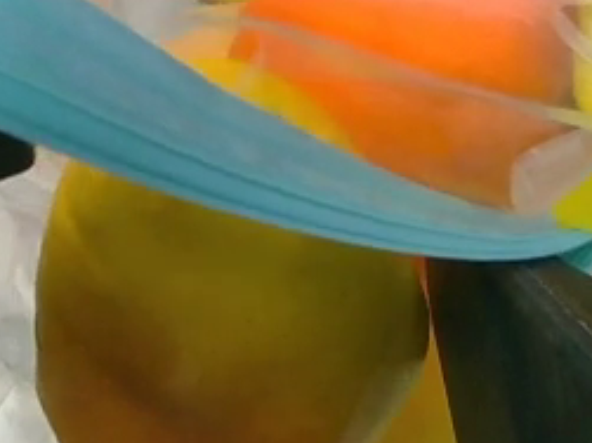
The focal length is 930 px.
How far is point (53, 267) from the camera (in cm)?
13.2
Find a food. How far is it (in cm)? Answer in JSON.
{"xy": [227, 356], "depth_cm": 12.1}
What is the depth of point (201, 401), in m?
0.122
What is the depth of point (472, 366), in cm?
12.3
